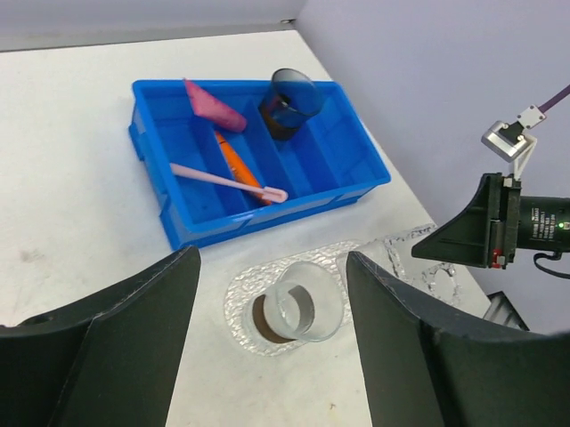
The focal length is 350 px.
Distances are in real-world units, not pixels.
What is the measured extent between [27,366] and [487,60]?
0.707 meters

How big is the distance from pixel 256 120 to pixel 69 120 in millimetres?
242

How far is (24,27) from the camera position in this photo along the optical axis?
0.454 meters

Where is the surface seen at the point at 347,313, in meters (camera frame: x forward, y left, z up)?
(0.509, -0.094, -0.140)

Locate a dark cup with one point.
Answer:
(289, 102)

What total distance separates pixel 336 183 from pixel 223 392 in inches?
12.58

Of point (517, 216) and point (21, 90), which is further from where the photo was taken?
point (21, 90)

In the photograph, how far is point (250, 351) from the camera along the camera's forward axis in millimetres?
420

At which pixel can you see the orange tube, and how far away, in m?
(239, 160), 0.487 m

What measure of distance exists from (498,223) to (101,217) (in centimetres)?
43.3

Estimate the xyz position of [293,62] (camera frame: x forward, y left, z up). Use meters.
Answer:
(0.697, -0.021, 0.309)

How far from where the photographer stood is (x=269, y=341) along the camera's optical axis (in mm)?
393

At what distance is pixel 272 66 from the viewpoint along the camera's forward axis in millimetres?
663

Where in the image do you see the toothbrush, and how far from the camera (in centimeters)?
[227, 182], 43.3 centimeters

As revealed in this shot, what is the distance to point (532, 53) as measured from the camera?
21.04 inches

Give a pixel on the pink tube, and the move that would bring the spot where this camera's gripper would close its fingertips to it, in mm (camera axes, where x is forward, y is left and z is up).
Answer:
(214, 105), offset (290, 82, 158)

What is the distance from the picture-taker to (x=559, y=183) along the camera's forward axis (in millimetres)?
573

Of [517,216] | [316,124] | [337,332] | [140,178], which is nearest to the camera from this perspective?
[517,216]

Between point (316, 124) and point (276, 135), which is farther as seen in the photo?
point (316, 124)

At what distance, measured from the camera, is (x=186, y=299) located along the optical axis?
133mm

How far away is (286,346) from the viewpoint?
0.444m

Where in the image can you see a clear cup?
(298,307)
